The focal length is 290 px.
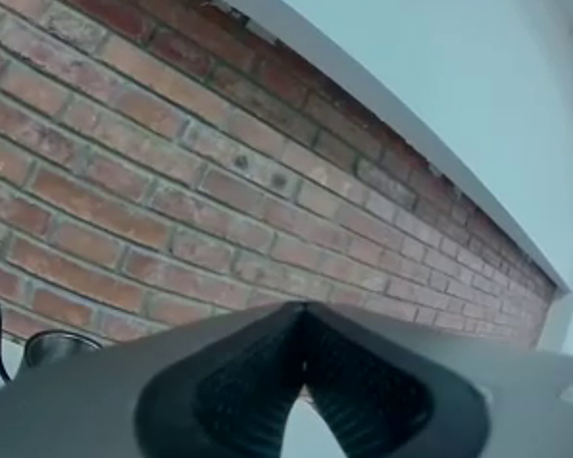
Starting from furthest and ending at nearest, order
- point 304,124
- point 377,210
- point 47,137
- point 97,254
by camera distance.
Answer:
point 377,210, point 304,124, point 97,254, point 47,137

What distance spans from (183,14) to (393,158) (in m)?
0.56

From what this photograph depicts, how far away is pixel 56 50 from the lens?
1.083 ft

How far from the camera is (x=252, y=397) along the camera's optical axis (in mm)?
88

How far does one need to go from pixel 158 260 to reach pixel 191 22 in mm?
411

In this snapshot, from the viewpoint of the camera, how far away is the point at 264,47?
477mm

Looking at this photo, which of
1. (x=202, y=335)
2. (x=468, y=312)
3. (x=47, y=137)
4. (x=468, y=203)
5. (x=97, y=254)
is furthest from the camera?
(x=468, y=312)

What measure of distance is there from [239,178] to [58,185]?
29.4cm

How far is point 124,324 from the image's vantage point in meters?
0.47

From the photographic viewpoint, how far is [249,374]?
8.4 cm

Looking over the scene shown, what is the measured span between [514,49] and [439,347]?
3.859 ft

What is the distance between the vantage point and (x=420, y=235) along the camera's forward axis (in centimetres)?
78.2

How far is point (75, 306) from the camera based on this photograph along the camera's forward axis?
1.398ft

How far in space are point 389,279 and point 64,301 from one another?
705 millimetres

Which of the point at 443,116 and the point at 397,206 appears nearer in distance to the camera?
the point at 443,116

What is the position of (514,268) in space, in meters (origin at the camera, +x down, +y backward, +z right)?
(0.239, -1.210, 1.097)

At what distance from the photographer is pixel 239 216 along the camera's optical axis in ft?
1.73

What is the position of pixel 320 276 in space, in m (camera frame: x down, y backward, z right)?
(0.103, -0.637, 0.072)

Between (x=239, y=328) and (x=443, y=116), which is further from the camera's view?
(x=443, y=116)

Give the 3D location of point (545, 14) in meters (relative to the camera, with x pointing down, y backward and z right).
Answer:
(-1.031, -0.895, 1.334)

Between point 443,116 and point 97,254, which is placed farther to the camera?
point 443,116

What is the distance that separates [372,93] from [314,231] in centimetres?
30.4

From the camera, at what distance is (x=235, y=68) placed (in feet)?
1.52
